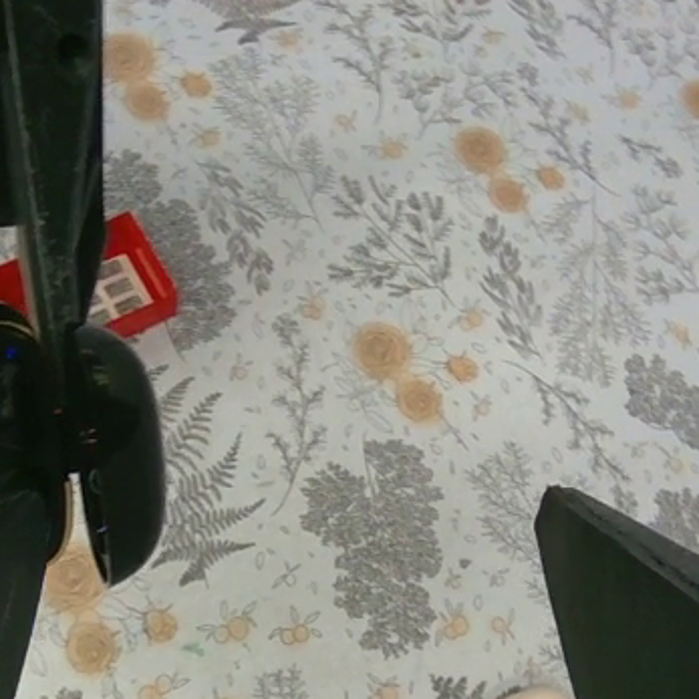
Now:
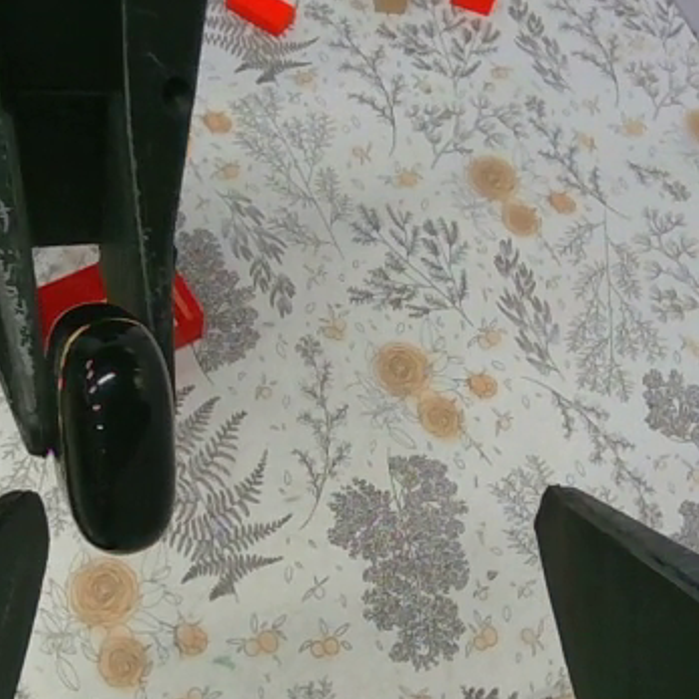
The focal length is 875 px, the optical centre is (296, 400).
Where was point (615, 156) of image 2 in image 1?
[607, 129]
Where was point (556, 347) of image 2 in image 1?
[539, 330]
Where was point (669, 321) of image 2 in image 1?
[655, 304]
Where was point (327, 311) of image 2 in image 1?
[305, 288]
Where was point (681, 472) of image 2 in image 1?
[659, 460]
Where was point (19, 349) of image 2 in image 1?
moved
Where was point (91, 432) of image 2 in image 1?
moved
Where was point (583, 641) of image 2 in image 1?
on the gripper
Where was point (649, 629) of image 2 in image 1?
on the gripper
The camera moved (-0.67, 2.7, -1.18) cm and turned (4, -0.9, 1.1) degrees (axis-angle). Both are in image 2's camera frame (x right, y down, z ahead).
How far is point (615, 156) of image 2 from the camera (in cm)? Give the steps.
Match in image 1: (607, 129)
Lens distortion: small
With the camera's turn undone = (607, 129) rotated by (-4, 0.9, -1.1) degrees = (612, 187)
Disparity in y = 187 - 156 = 31 px
Pixels from centre = 187 - 400 = -213 px
Depth = (focal length * move down - pixels from centre * move ahead) / disparity = (875 * 2.7 - (-213) * (-1.18)) / 31 = (2362.5 - 251.34) / 31 = 2111.16 / 31 = 68.1 cm
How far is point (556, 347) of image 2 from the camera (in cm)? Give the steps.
Match in image 1: (539, 330)
Lens distortion: small
With the camera's turn undone = (539, 330) rotated by (-4, 0.9, -1.1) degrees = (552, 386)
Disparity in y = 386 - 347 = 39 px
Pixels from centre = 386 - 400 = -14 px
Depth = (focal length * move down - pixels from centre * move ahead) / disparity = (875 * 2.7 - (-14) * (-1.18)) / 39 = (2362.5 - 16.52) / 39 = 2345.98 / 39 = 60.2 cm
